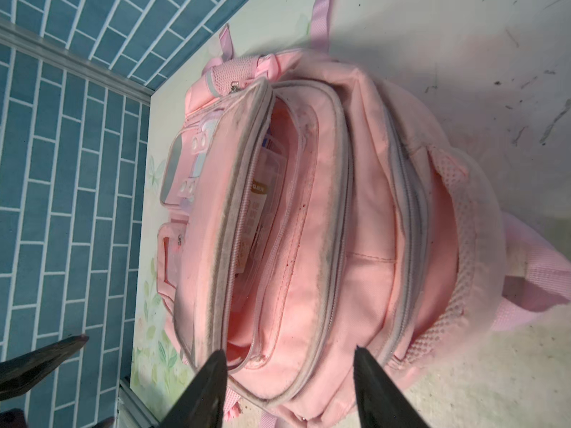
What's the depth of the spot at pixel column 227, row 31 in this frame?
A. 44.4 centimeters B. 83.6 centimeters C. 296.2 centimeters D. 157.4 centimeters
A. 44.4 centimeters
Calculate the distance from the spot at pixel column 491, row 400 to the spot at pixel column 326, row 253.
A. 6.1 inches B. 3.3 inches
A. 6.1 inches
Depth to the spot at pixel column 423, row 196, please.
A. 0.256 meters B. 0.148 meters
B. 0.148 meters
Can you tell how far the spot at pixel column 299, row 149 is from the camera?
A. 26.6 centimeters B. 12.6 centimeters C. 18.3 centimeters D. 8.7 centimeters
C. 18.3 centimeters
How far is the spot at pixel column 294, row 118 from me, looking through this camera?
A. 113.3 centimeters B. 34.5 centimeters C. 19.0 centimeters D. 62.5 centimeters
C. 19.0 centimeters
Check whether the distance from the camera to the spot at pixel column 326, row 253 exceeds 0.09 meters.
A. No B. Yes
B. Yes
